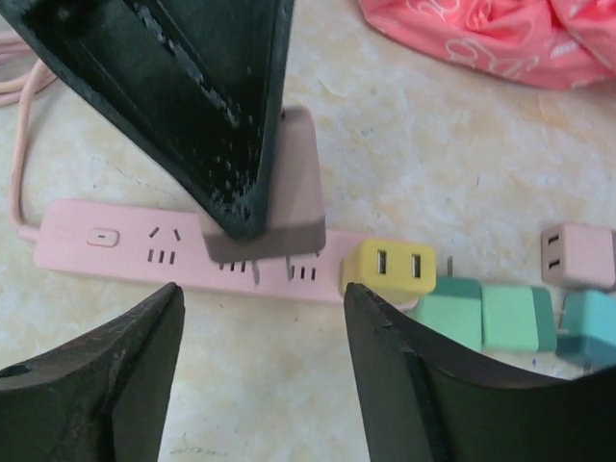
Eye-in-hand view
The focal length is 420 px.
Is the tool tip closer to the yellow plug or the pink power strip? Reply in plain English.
Of the yellow plug and the pink power strip, the one closer to the gripper's fingertips is the yellow plug.

